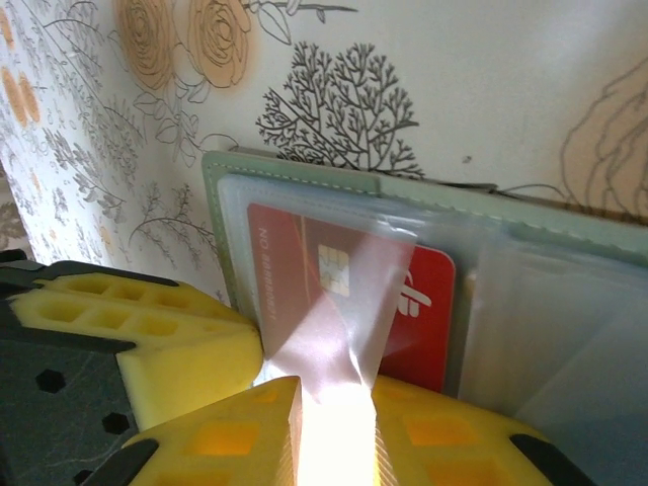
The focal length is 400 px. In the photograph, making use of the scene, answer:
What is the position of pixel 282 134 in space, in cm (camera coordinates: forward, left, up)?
(9.6, 1.1, 2.6)

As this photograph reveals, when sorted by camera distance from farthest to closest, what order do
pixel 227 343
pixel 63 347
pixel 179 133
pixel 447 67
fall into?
pixel 179 133
pixel 227 343
pixel 63 347
pixel 447 67

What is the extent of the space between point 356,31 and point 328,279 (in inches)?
2.02

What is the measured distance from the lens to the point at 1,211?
451 mm

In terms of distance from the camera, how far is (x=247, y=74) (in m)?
0.10

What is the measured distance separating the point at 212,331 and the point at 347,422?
0.146 ft

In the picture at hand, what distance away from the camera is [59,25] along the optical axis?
172 millimetres

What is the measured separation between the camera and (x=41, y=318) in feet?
0.31

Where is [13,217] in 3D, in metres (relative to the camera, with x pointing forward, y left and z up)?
(0.462, 0.371, 0.030)

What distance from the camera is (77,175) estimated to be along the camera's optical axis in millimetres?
227

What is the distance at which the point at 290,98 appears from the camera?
9.0 centimetres

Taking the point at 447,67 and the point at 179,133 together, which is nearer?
the point at 447,67

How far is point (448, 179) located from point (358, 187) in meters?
0.02

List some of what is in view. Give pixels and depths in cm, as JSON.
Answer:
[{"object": "red credit card", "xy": [299, 253], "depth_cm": 9.5}]

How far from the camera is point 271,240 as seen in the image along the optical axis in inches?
3.99

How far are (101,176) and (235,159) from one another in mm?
126

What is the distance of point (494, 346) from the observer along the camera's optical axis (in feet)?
0.23

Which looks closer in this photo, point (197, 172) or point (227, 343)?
point (227, 343)
